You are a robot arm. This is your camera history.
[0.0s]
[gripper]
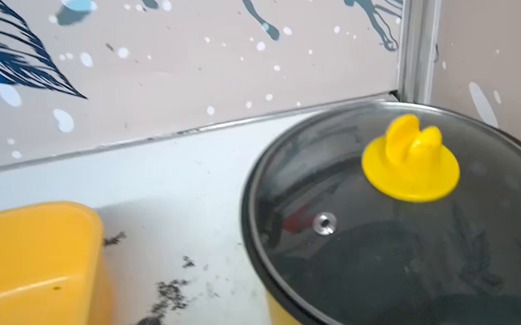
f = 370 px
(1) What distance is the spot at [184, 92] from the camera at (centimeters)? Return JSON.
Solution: {"answer_cm": 51.0}
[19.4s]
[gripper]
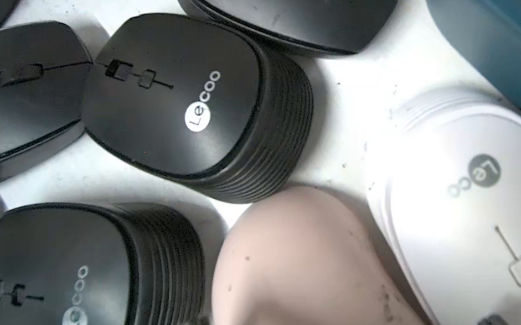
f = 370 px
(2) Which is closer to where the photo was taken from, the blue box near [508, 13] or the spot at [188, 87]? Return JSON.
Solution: {"answer": "blue box near [508, 13]"}
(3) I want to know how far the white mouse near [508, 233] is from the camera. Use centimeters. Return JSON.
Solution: {"answer_cm": 9.4}
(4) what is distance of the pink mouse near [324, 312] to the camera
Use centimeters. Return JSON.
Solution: {"answer_cm": 10.7}
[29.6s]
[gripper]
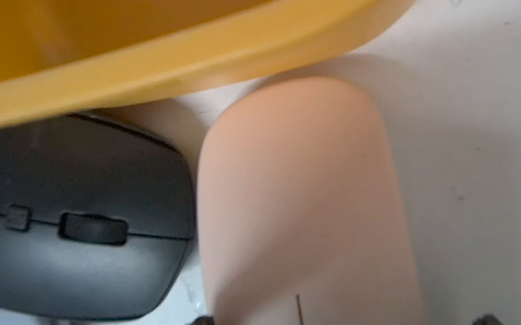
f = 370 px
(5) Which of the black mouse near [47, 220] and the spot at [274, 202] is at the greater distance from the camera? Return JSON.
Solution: {"answer": "black mouse near [47, 220]"}
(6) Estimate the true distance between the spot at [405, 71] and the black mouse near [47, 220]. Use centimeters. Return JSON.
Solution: {"answer_cm": 10.7}
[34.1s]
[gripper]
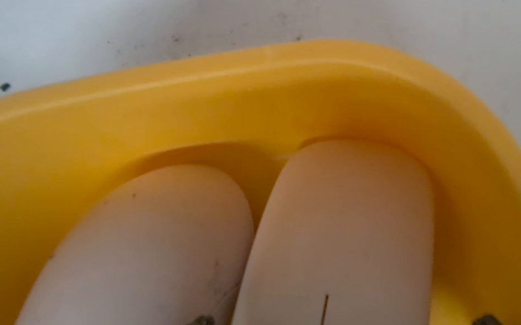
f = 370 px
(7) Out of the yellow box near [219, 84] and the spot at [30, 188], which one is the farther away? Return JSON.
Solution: {"answer": "spot at [30, 188]"}
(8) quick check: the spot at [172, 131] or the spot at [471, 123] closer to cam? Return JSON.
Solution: {"answer": "spot at [471, 123]"}
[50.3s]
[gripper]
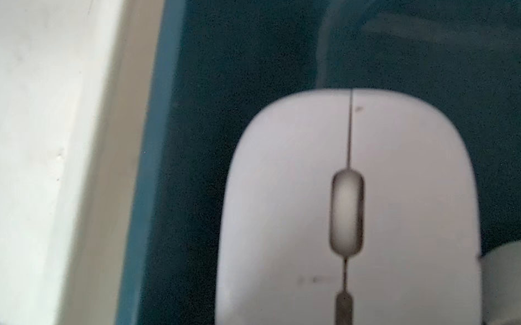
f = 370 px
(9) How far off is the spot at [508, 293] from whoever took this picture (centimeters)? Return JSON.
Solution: {"answer_cm": 8.8}
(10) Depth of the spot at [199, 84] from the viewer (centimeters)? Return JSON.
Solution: {"answer_cm": 8.7}
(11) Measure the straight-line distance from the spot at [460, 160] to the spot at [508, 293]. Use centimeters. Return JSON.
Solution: {"answer_cm": 4.2}
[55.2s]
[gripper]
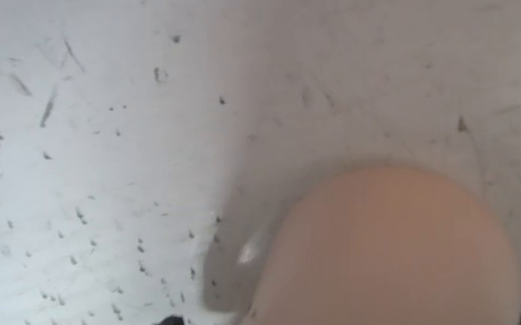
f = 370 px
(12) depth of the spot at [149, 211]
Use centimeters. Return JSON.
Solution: {"answer_cm": 10.9}
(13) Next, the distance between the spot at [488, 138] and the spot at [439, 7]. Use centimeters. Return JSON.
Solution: {"answer_cm": 3.0}
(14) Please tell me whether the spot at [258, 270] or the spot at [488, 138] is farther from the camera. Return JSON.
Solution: {"answer": "spot at [258, 270]"}
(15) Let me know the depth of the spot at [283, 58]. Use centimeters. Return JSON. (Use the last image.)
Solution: {"answer_cm": 8.3}
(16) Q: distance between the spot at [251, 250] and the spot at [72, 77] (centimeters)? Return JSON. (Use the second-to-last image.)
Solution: {"answer_cm": 13.7}
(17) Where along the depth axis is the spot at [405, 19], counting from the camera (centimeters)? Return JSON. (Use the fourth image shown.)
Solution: {"answer_cm": 14.5}
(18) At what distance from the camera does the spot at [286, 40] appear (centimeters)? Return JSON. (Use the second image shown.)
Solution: {"answer_cm": 13.7}
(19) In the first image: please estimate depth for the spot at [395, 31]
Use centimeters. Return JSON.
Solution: {"answer_cm": 49.8}
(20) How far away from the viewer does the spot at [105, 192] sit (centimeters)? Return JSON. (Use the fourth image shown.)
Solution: {"answer_cm": 14.3}
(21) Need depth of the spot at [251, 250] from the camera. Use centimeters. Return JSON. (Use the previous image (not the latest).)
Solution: {"answer_cm": 8.0}
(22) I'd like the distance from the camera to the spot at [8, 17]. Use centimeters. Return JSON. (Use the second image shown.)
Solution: {"answer_cm": 21.8}
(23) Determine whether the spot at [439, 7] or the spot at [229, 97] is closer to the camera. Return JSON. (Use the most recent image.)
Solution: {"answer": "spot at [439, 7]"}
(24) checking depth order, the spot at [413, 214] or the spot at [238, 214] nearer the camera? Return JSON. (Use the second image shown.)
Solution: {"answer": "spot at [413, 214]"}
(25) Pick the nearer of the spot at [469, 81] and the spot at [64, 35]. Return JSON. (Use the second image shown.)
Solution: {"answer": "spot at [469, 81]"}
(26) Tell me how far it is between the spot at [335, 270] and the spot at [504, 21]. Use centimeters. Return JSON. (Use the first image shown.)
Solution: {"answer_cm": 32.4}
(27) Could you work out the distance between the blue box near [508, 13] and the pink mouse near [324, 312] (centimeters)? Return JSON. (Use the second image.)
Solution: {"answer_cm": 8.5}
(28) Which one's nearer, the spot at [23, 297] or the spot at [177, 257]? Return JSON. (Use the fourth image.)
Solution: {"answer": "spot at [177, 257]"}
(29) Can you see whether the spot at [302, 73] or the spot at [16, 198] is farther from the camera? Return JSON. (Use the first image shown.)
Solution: {"answer": "spot at [302, 73]"}
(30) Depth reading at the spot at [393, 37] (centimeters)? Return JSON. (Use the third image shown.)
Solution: {"answer_cm": 10.2}
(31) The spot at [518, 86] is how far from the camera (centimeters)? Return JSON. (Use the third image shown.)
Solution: {"answer_cm": 9.0}
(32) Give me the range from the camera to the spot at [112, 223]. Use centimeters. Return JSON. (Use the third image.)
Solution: {"answer_cm": 11.6}
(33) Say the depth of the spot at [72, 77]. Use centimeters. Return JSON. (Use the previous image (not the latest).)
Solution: {"answer_cm": 18.1}
